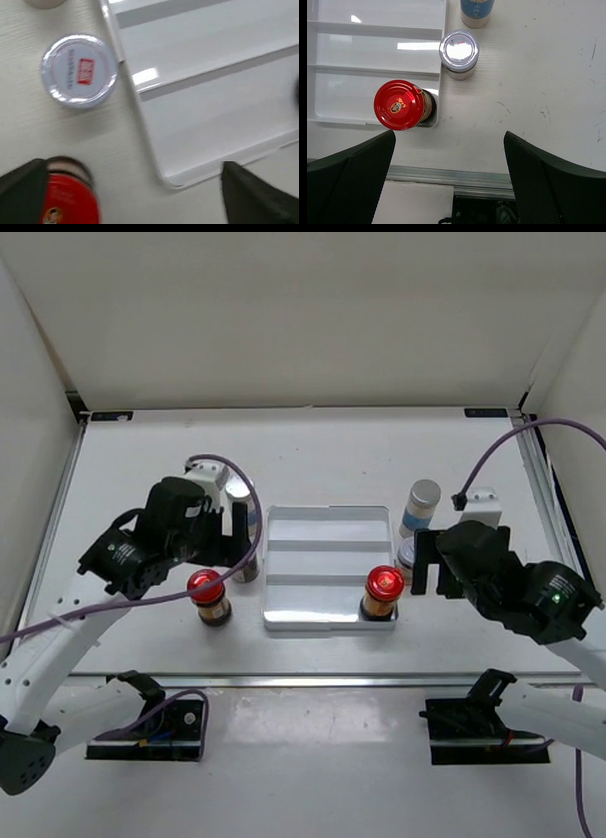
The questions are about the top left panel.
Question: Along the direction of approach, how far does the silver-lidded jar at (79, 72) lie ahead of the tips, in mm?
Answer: 121 mm

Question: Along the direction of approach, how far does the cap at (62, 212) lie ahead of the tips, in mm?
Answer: 17 mm

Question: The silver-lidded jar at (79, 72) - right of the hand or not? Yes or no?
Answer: no

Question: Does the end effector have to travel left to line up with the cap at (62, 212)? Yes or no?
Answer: yes

